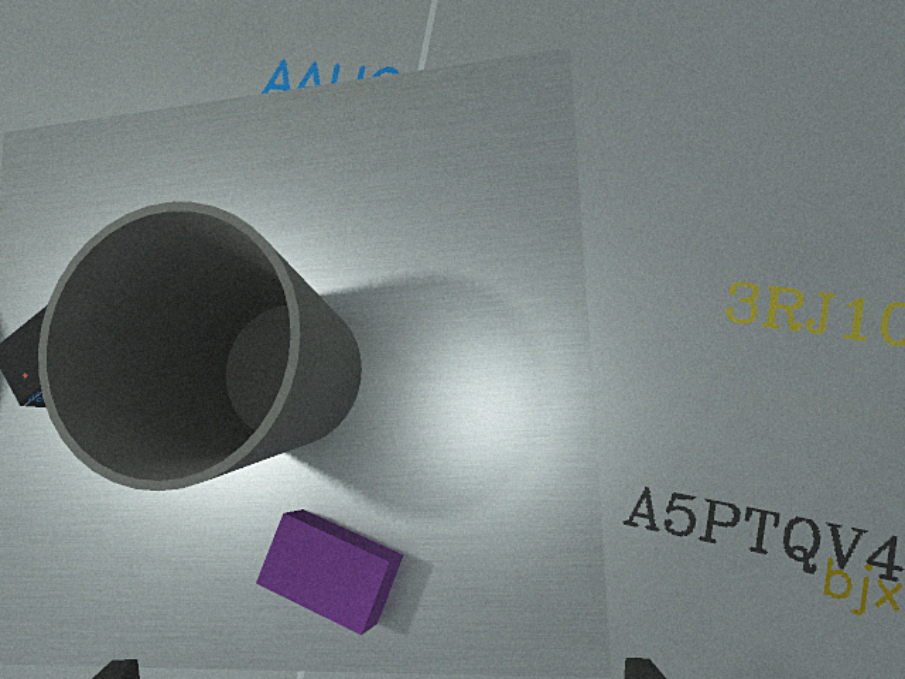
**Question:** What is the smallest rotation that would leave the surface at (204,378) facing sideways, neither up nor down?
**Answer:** 9 deg

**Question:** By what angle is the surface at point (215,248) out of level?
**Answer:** 81 deg

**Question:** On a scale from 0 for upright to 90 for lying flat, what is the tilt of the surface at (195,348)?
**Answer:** 9 deg

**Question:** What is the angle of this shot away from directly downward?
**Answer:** 15 deg

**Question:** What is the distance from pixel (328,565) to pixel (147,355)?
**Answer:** 10.2 cm

